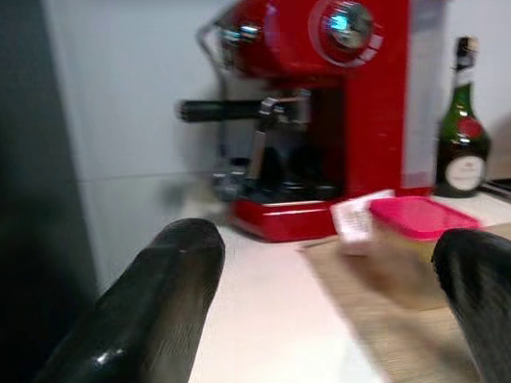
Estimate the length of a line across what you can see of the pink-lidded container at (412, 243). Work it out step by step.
Real size ≈ 8.7 cm
Edges: (390, 292), (432, 200)
Size in the image = √((432 − 390)² + (292 − 200)²) = 101 px
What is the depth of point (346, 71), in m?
0.420
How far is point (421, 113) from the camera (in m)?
0.458
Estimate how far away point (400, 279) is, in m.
0.309
